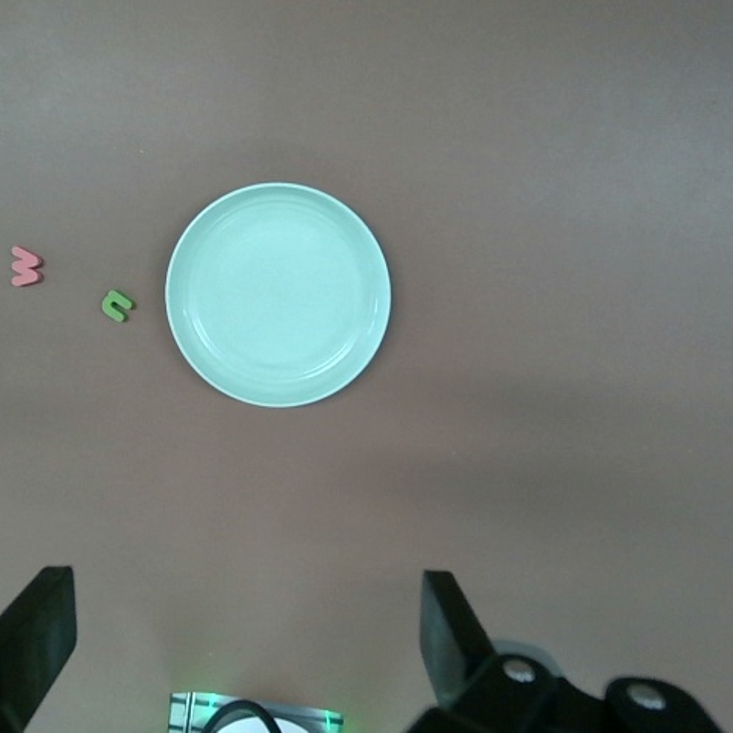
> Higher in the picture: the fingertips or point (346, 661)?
The fingertips.
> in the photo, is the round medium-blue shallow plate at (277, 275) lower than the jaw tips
No.
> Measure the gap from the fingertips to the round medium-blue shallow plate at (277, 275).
Approximately 40.0 centimetres.
